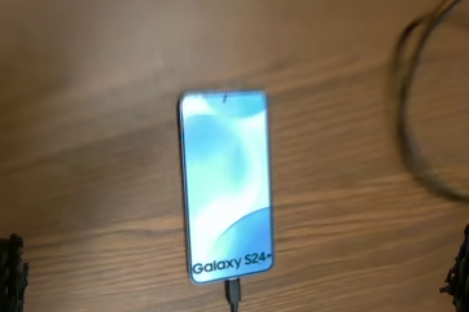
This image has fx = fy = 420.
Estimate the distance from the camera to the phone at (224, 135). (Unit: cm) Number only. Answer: 34.6
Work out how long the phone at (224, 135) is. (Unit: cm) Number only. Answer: 15.8
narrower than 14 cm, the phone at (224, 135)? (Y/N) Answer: Y
